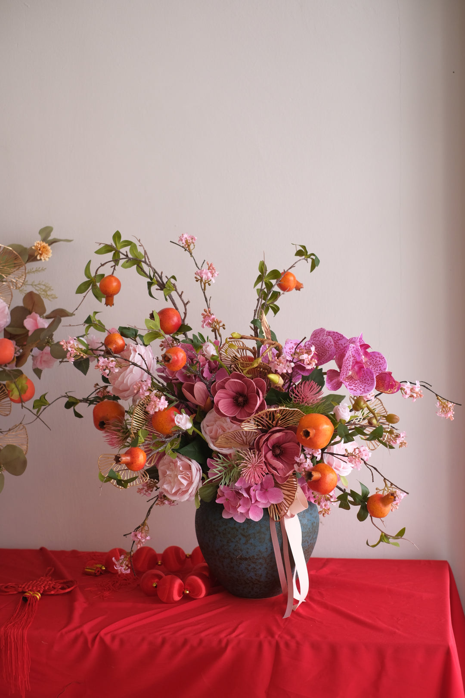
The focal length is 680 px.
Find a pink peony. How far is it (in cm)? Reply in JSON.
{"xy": [131, 371], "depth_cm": 119.9}
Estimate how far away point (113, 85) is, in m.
1.663
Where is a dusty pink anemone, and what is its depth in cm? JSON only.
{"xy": [279, 451], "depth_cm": 118.5}
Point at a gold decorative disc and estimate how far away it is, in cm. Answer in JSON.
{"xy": [273, 419], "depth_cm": 118.1}
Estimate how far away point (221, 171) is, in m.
1.628
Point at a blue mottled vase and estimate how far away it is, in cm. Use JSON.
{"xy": [247, 549], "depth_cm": 122.5}
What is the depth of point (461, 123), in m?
1.519
